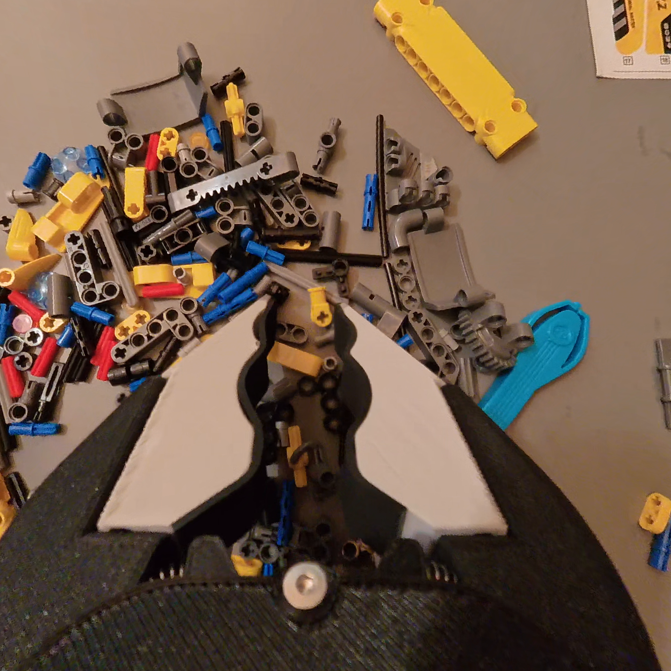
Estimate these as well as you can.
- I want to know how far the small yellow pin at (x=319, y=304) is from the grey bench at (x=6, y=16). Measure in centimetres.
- 19.1 cm
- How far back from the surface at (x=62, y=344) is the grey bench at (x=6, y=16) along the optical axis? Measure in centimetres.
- 2.3 cm
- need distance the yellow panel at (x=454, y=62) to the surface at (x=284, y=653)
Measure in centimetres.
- 21.4 cm
